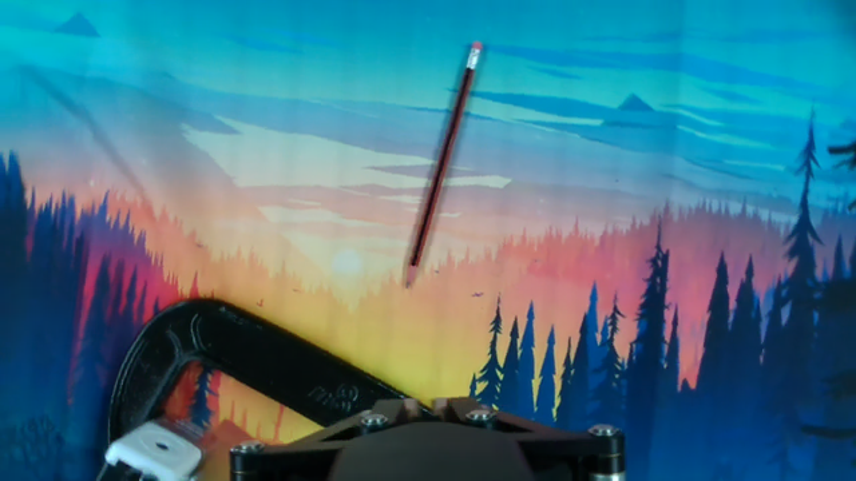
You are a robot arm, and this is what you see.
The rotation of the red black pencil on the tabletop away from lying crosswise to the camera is 73°.
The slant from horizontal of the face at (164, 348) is 4°.
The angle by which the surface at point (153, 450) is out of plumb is 2°.
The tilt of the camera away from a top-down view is 1°.
